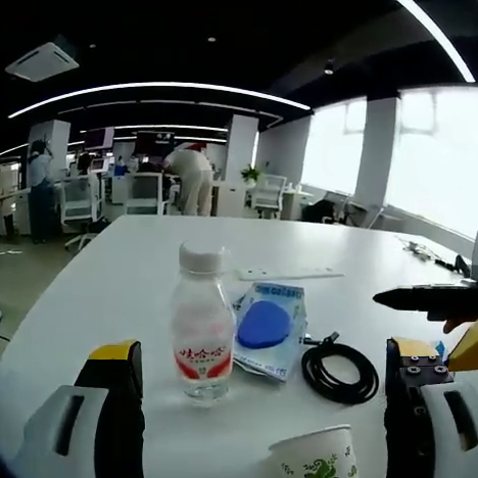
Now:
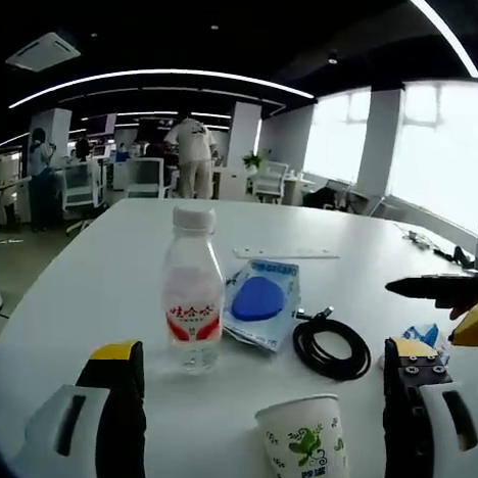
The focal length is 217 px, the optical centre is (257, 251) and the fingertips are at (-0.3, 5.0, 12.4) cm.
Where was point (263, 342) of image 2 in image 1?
[272, 372]
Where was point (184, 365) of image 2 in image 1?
[193, 397]
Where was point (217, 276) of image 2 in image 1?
[226, 314]
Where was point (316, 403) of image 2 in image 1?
[329, 435]
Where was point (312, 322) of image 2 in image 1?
[319, 347]
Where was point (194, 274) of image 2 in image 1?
[203, 311]
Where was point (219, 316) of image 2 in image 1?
[230, 354]
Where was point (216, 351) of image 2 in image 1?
[226, 385]
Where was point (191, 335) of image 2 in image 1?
[201, 374]
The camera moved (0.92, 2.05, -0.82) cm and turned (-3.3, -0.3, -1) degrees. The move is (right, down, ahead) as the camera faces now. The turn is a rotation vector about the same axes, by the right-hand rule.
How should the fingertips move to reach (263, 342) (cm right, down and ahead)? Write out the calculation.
Match in image 1: (272, 372)
Lens distortion: too large to triangulate
Estimated depth ≈ 24.7 cm
Right of the camera ≈ 0.7 cm
Down from the camera ≈ 11.0 cm
From the fingertips = (right, down, depth) - fingertips = (0.7, 11.0, 24.7) - (-0.3, 5.0, 12.4) = (1.0, 6.0, 12.3) cm
If I closed now, would that point be between the fingertips? no
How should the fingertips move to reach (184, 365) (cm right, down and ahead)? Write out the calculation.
Match in image 1: (193, 397)
Lens distortion: too large to triangulate
Estimated depth ≈ 19.4 cm
Right of the camera ≈ -7.6 cm
Down from the camera ≈ 11.8 cm
From the fingertips = (right, down, depth) - fingertips = (-7.6, 11.8, 19.4) - (-0.3, 5.0, 12.4) = (-7.3, 6.8, 7.0) cm
If I closed now, would that point be between the fingertips? no
